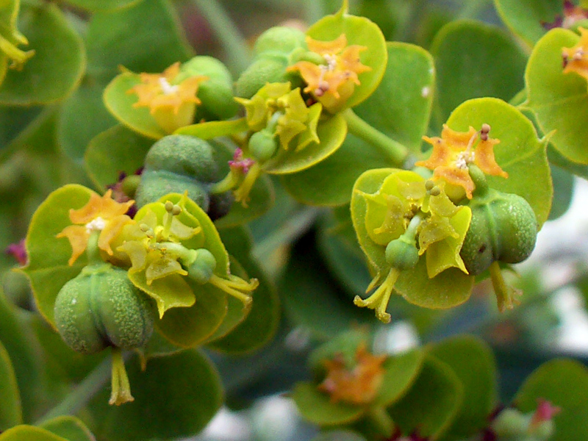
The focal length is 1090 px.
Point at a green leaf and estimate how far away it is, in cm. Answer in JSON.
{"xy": [380, 116], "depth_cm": 6.8}
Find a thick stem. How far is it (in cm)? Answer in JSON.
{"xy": [375, 138], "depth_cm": 6.5}
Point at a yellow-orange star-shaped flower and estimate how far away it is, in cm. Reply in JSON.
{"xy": [461, 156], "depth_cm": 5.8}
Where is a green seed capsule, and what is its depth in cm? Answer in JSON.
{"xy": [103, 311], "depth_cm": 5.6}
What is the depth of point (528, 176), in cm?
6.0
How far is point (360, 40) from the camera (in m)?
0.064
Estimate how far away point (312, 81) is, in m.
0.061
